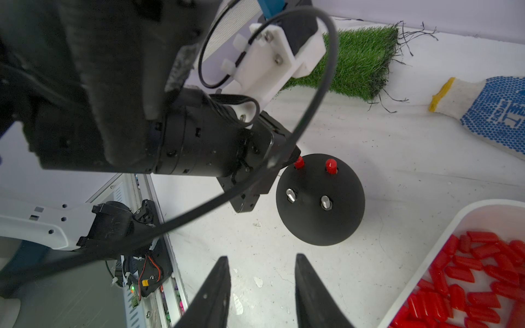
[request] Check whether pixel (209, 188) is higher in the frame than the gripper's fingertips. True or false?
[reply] True.
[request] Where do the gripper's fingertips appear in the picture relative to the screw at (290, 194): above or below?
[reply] In the picture, the gripper's fingertips are below the screw at (290, 194).
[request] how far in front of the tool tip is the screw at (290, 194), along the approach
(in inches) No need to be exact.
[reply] Counting only the direction the gripper points, the screw at (290, 194) is ahead of the jaw tips by 5 inches.
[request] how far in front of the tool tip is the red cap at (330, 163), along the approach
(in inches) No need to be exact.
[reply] Counting only the direction the gripper points, the red cap at (330, 163) is ahead of the jaw tips by 5 inches.
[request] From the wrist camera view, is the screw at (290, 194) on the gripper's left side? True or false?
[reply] False.
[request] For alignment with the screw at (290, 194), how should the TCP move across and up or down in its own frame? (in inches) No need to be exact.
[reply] The in-plane displacement from the gripper axis to the screw at (290, 194) amounts to 1 inch to the right and 2 inches down.
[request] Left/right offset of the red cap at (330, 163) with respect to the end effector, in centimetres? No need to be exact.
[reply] Lining my fingers up with the red cap at (330, 163) takes a sideways move of 8 centimetres to the right.
